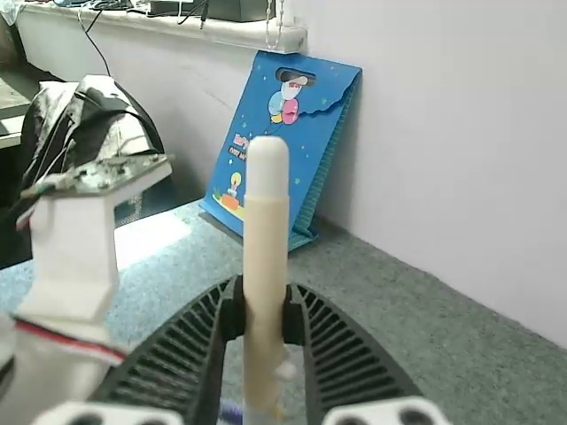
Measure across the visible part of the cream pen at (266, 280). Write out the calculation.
Actual size ≈ 1.3 cm
Endpoints: (244, 280), (286, 280)
Apparent size = 286 − 244 = 42 px
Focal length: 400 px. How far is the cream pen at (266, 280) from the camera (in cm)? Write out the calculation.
Depth = focal length × actual size / apparent size = 400 × 1.3 / 42 = 12.4 cm
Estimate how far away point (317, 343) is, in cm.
9.8
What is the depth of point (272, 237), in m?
0.117
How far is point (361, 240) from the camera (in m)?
0.558
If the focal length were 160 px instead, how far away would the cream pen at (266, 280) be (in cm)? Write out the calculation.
Depth = focal length × actual size / apparent size = 160 × 1.3 / 42 = 5.0 cm
